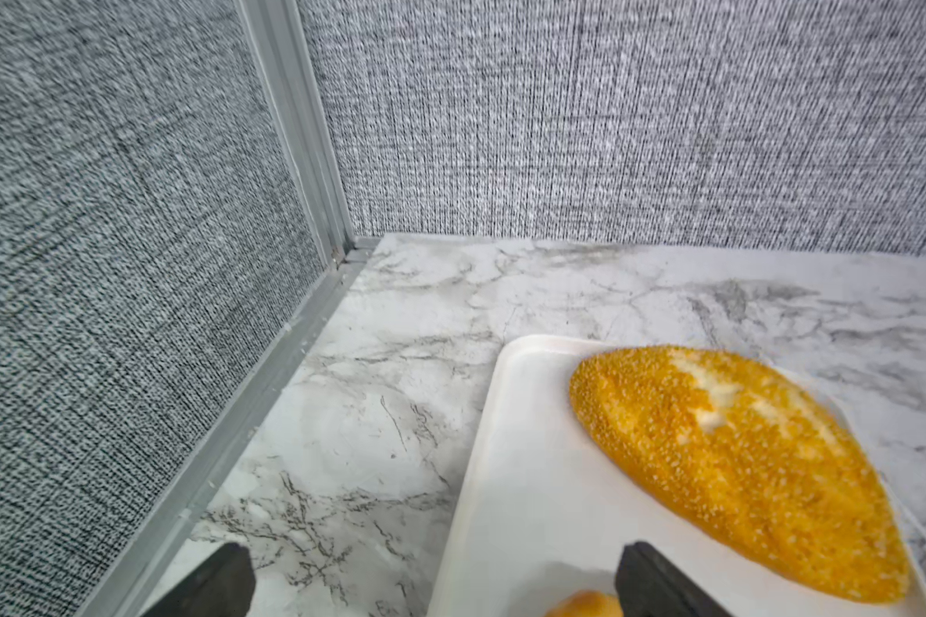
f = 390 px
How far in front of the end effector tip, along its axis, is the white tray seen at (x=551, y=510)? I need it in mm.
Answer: 101 mm
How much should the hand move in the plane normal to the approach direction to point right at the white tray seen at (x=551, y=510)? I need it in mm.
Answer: right 74 mm, down 101 mm
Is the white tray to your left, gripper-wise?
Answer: no
